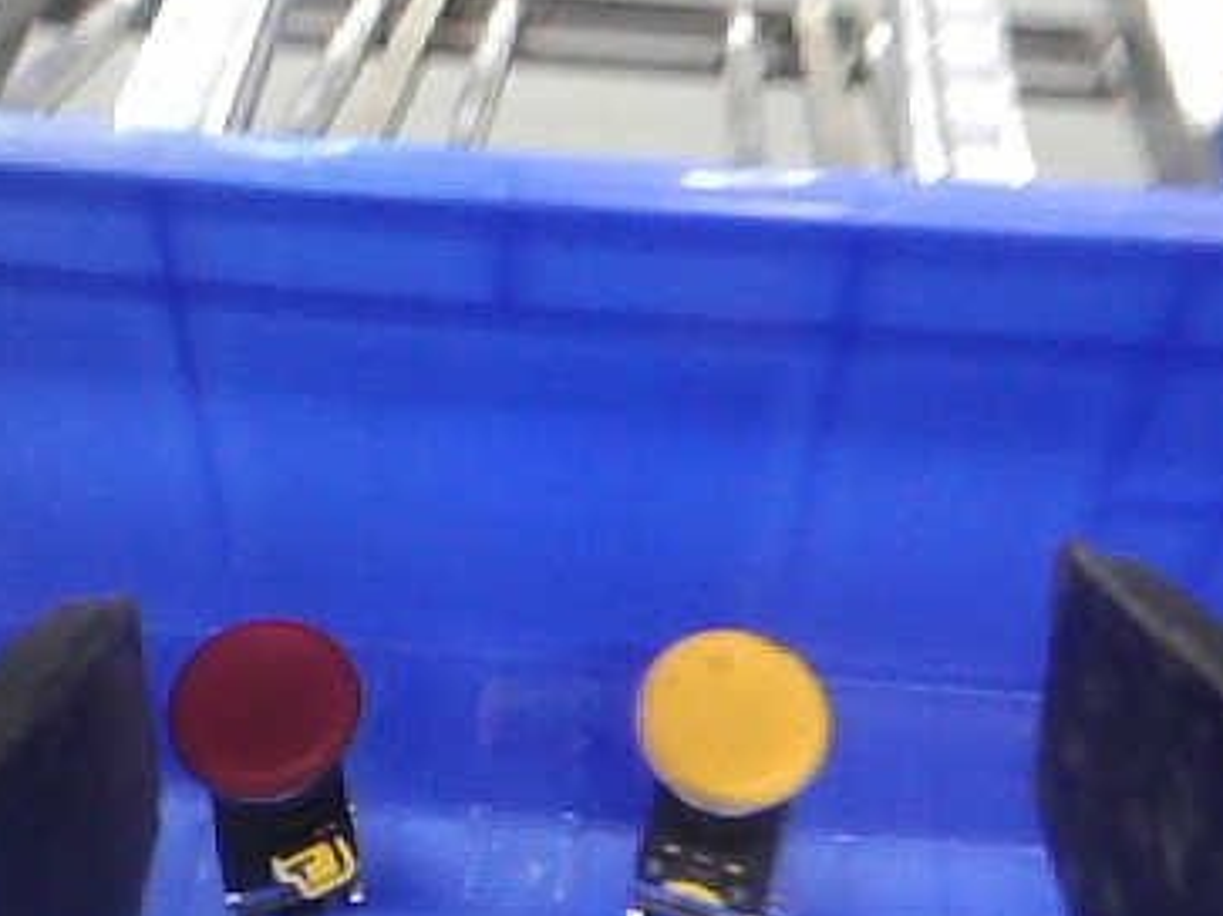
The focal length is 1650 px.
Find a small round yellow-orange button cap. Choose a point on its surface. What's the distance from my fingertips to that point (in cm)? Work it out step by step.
Where the fingertips would meet: pixel (594, 699), depth ≈ 11.7 cm
Small round yellow-orange button cap: pixel (732, 708), depth ≈ 33.0 cm
Ahead = object depth - fingertip depth = 33.0 - 11.7 = 21.3 cm
Right of the fingertips ≈ 2.9 cm
Down from the fingertips ≈ 6.0 cm
Distance = √(ahead² + right² + down²) = √(21.3² + 2.9² + 6.0²) = 22.3 cm
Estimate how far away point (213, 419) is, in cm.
36.5
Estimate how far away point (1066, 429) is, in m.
0.35
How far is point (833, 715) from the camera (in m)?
0.41
